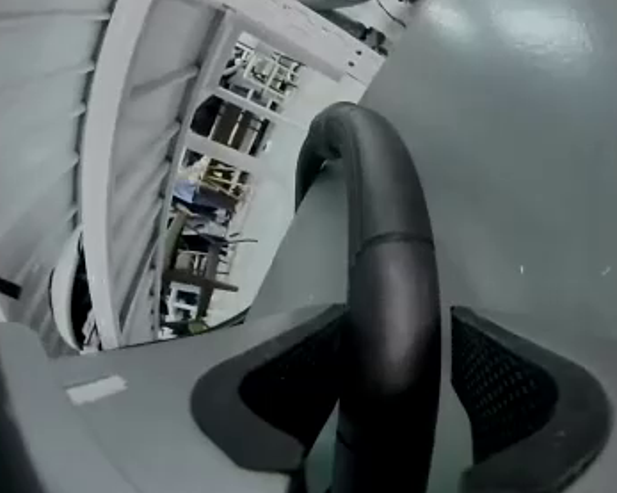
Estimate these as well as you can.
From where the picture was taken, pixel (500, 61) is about 12.4 centimeters away.
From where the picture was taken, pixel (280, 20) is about 28.7 centimeters away.
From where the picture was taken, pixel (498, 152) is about 12.5 centimeters away.
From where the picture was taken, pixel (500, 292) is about 11.8 centimeters away.
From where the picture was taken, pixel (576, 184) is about 8.1 centimeters away.
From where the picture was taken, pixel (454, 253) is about 15.1 centimeters away.
